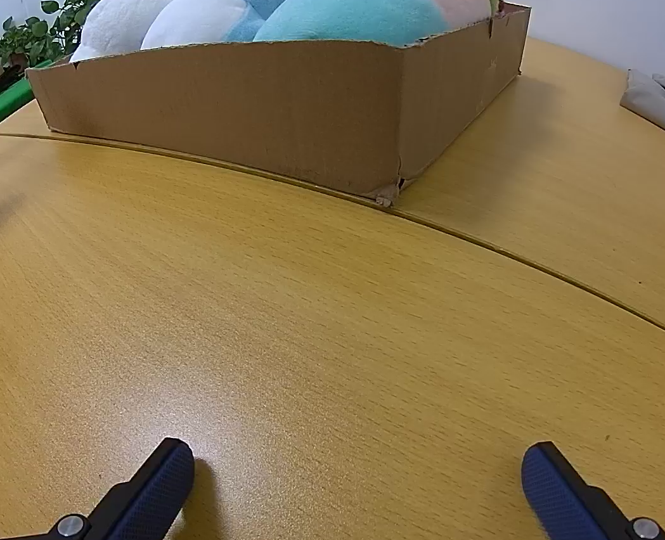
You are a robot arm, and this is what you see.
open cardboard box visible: yes
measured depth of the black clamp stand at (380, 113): not found
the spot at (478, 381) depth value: 13.0 centimeters
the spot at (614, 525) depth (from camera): 5.5 centimeters
